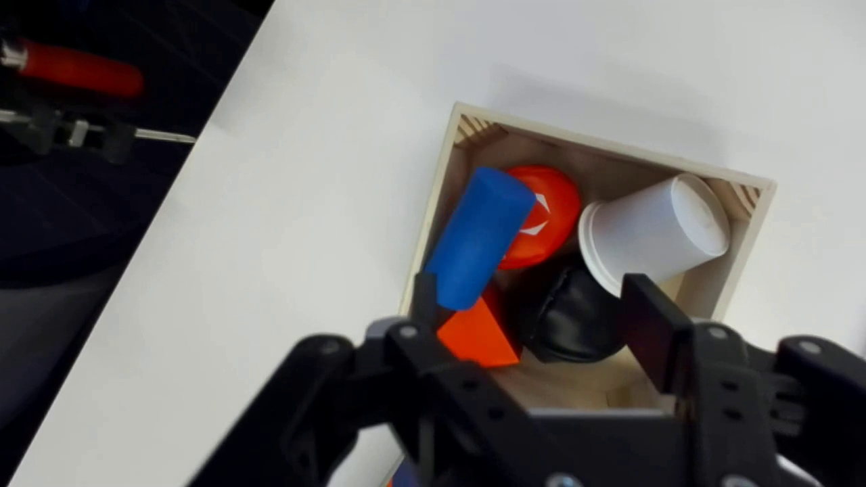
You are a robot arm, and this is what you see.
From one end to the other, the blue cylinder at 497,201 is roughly 6 centimetres.
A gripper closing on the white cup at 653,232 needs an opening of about 4 centimetres.
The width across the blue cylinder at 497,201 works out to 3 centimetres.
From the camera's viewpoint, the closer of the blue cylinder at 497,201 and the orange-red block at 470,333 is the blue cylinder.
